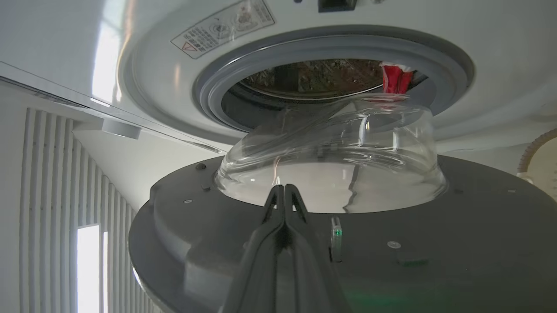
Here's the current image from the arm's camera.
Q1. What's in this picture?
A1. A gripper is in front of an open front-loading washing machine with some fabric inside the drum.

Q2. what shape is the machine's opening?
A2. It's round, though it looks like a flattened oval from this angle.

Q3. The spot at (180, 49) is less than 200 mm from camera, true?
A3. Yes.

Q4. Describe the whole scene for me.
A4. A white front-loader stands with its dark-rimmed door open, showing a clear bulging window on the door. Inside the opening there is dark patterned material and a bright red piece of fabric. Dark gripper fingers reach in from the bottom edge, and a white ribbed surface is on the left.

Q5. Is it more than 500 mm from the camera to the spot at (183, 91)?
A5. No.

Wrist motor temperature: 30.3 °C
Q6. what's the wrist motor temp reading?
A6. The wrist motor reads 30.3 °C.

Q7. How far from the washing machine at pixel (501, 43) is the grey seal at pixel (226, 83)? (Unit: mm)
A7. 206 mm.

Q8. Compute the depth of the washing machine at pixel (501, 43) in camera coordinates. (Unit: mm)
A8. 131 mm.

